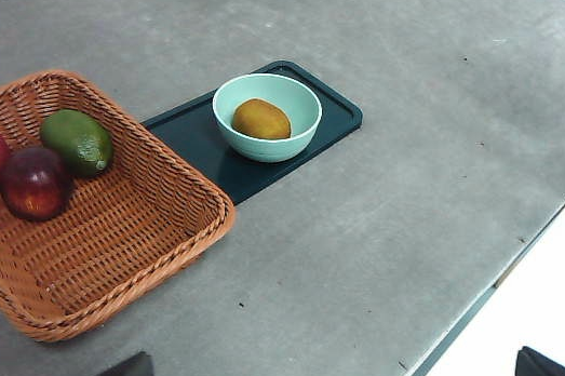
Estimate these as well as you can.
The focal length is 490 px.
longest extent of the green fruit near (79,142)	73 mm
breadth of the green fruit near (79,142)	48 mm
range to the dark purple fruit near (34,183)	434 mm
